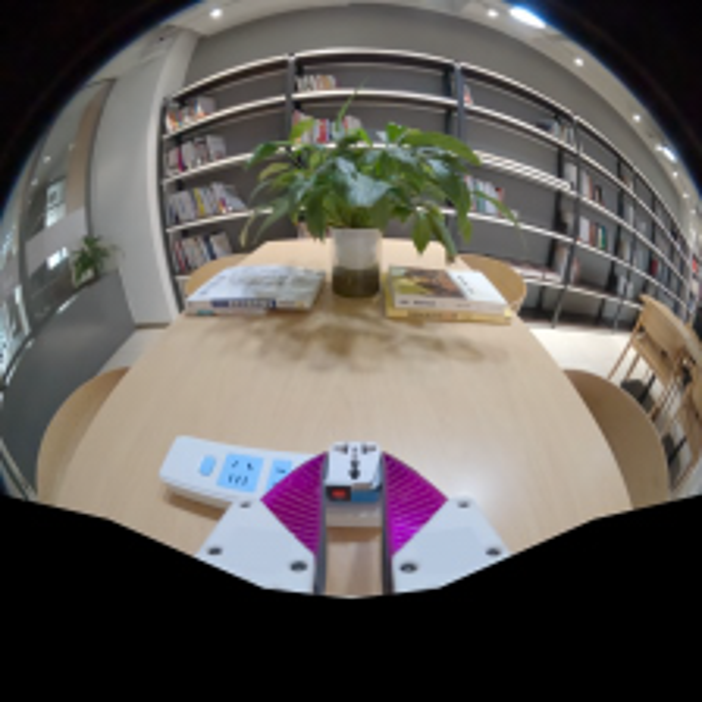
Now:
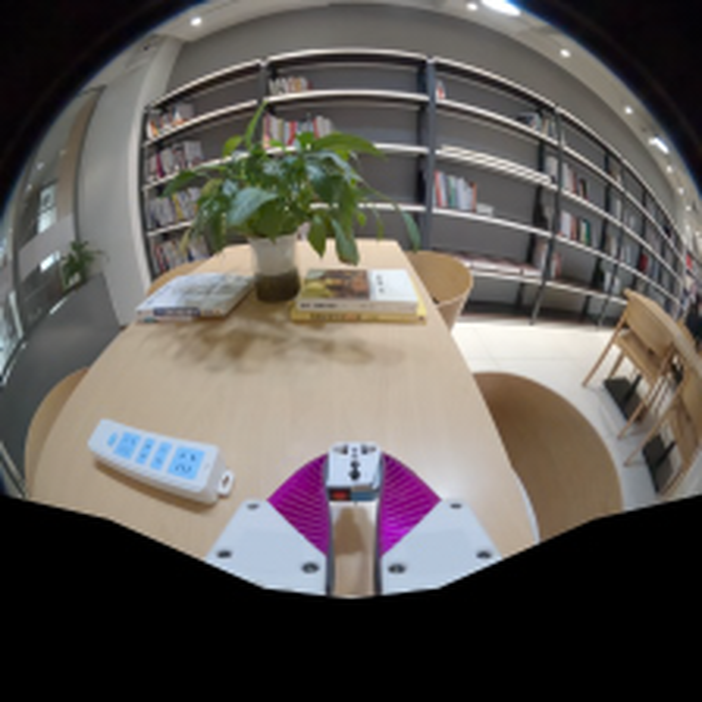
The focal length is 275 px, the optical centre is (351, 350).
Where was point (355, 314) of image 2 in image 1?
[451, 313]
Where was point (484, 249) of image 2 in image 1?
[507, 253]
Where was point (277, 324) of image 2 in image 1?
[372, 320]
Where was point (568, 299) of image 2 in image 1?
[585, 302]
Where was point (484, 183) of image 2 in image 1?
[509, 188]
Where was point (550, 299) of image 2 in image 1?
[568, 302]
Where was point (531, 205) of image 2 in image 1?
[551, 210]
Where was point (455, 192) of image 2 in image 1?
[483, 197]
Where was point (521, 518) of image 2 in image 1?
[618, 483]
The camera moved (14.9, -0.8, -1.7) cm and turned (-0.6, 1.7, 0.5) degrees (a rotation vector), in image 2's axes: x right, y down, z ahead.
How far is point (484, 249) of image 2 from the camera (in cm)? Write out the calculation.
In image 1: (507, 253)
Lens distortion: too large to triangulate
Depth ≈ 197.3 cm
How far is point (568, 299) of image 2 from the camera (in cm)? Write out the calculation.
In image 1: (585, 302)
Lens distortion: too large to triangulate
Depth ≈ 214.8 cm
